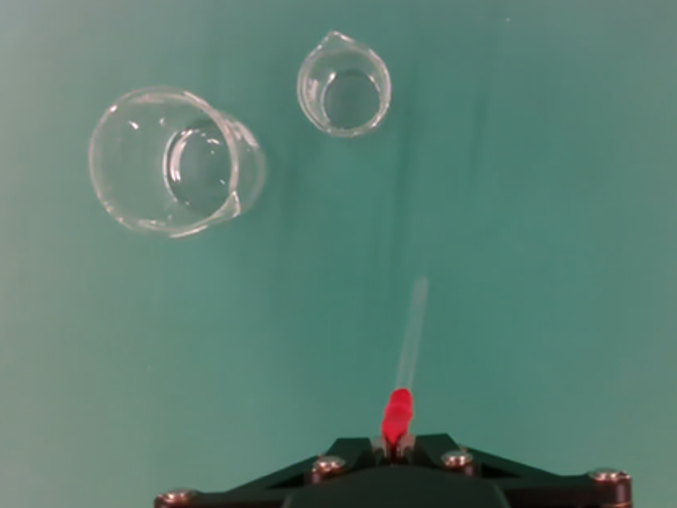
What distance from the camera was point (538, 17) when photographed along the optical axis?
0.516 meters

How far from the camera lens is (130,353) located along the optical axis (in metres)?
0.572

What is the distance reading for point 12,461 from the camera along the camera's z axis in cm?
59.1

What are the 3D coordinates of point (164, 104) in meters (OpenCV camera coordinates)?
(-0.126, -0.109, 0.550)

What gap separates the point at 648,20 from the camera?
508mm

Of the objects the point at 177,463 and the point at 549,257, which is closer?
the point at 549,257

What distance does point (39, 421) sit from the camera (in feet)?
1.919

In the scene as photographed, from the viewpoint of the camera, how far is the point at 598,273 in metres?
0.529

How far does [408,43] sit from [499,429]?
11.61 inches

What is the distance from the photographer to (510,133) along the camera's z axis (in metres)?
0.525

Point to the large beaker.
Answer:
(174, 161)

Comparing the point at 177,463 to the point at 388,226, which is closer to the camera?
the point at 388,226

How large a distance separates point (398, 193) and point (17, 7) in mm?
306

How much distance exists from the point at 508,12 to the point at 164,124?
262mm

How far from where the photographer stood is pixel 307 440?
56.4 centimetres

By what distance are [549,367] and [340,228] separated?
0.189 metres

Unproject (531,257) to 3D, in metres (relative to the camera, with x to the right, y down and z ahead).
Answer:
(0.143, 0.002, 0.533)

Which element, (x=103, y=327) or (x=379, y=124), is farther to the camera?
(x=103, y=327)

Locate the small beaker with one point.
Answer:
(344, 85)
